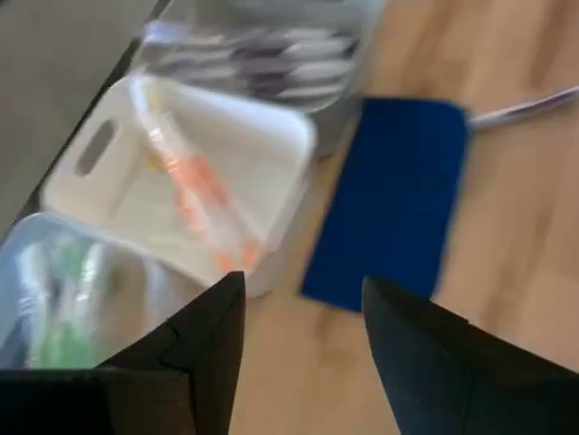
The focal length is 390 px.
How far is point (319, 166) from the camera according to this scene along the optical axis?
1.166 ft

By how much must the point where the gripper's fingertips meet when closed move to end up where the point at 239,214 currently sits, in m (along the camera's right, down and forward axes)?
(-0.045, -0.022, 0.202)

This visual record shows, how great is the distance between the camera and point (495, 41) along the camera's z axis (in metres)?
0.373

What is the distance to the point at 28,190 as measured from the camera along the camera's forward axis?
152.6 centimetres

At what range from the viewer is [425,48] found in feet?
1.264

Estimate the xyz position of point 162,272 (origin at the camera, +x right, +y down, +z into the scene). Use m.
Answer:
(-0.095, 0.041, 0.285)

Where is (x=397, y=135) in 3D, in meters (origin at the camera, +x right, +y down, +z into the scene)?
(0.094, -0.071, 0.349)

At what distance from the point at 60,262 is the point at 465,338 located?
302mm

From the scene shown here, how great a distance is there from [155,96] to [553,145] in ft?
1.079

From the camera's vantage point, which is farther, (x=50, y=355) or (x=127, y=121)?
(x=127, y=121)

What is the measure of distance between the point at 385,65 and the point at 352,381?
11.39 inches

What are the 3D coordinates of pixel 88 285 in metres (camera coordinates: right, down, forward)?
(-0.152, 0.051, 0.285)

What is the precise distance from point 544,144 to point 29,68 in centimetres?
210.8

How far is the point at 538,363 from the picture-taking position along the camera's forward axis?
6.3 cm

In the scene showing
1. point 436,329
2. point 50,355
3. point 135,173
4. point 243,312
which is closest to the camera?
point 436,329

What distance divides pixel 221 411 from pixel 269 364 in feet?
0.756

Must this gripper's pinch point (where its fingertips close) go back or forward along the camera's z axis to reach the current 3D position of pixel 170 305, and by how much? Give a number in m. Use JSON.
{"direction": "forward", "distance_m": 0.165}

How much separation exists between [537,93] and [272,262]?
27.1 cm

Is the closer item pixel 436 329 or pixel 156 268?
pixel 436 329

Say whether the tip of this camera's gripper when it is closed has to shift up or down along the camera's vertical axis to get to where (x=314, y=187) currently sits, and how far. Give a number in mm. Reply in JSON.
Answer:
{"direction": "up", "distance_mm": 46}

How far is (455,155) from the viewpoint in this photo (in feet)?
1.086

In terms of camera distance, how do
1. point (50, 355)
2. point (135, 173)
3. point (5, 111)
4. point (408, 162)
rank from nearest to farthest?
point (50, 355) → point (408, 162) → point (135, 173) → point (5, 111)

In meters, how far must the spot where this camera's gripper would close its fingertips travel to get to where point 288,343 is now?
0.206

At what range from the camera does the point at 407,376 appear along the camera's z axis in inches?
3.18

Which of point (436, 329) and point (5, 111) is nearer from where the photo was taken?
point (436, 329)

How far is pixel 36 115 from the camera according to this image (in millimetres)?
1620

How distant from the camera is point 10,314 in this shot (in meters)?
0.292
